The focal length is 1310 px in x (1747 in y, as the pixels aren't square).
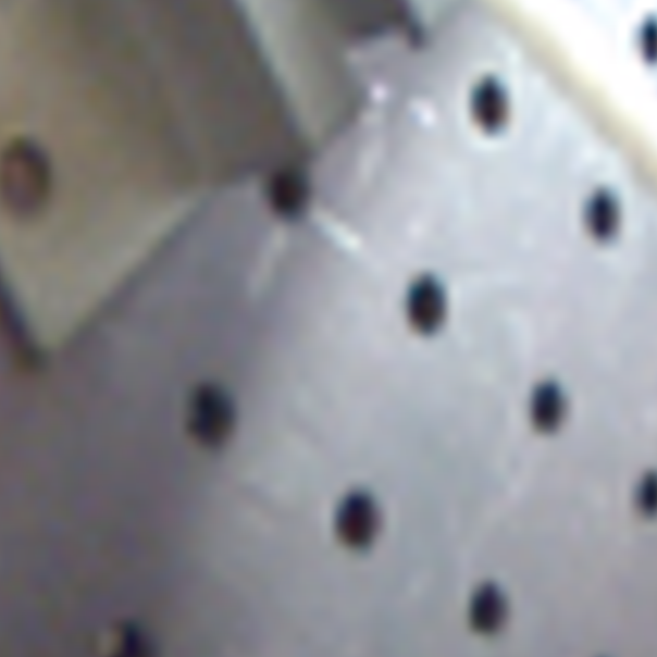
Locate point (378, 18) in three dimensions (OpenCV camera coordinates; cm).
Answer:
(0.6, -2.7, 14.8)

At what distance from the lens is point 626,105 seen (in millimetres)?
125

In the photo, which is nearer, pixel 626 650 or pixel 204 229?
pixel 204 229

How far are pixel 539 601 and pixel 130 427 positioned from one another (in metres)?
0.068

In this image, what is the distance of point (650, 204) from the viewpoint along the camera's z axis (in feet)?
0.659

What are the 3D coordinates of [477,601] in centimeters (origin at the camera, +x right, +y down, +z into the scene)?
(2.2, 3.1, 19.2)

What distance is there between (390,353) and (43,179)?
0.165 ft

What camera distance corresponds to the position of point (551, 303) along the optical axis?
0.191 metres

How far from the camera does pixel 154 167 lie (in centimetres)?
15.5

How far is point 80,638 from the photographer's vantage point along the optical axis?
0.506ft

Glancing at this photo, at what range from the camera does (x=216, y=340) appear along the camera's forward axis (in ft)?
0.536

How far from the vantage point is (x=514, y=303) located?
187 mm

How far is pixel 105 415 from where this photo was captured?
0.156 m

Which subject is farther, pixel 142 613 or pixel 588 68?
pixel 142 613

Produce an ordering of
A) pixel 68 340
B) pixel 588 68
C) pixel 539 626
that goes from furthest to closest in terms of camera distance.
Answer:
pixel 539 626 > pixel 68 340 > pixel 588 68

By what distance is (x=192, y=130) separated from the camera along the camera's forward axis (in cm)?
15.4

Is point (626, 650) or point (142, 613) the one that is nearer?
point (142, 613)

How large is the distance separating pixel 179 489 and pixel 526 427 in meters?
0.055

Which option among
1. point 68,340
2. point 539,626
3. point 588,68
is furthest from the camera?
point 539,626

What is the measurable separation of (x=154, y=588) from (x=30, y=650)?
17 millimetres

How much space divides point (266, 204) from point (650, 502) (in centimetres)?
7.7

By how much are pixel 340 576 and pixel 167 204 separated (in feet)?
0.147

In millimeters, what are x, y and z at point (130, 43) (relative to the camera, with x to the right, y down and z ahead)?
(-24, -25, 154)
